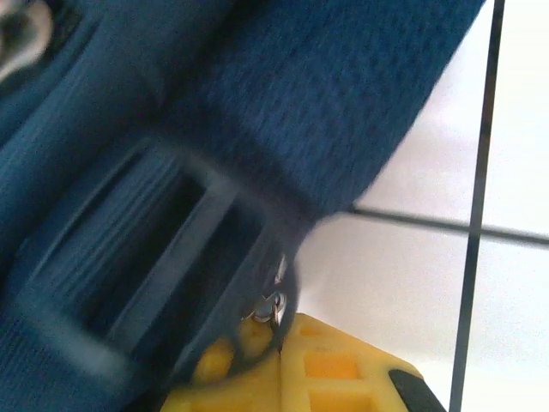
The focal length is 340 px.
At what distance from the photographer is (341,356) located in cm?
6.9

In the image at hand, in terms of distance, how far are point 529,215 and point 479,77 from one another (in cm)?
5.7

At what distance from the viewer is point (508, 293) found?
0.119m

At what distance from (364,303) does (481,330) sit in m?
0.041

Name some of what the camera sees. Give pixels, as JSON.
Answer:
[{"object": "small metal ring", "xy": [273, 302]}, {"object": "backpack", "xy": [326, 86]}]

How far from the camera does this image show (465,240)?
0.407 feet

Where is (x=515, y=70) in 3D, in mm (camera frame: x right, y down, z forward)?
(94, -54, 131)

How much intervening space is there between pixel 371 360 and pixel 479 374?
7.9 cm

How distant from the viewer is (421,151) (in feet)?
0.432

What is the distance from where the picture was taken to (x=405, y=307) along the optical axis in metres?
0.123

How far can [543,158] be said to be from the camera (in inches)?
4.90

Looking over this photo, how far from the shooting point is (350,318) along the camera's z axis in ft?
0.412

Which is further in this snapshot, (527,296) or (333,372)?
(527,296)

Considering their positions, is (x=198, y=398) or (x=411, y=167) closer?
(x=198, y=398)

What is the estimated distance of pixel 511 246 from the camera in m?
0.121

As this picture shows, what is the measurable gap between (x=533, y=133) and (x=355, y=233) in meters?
0.076

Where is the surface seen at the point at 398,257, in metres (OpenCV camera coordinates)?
(0.047, 0.018, 0.127)
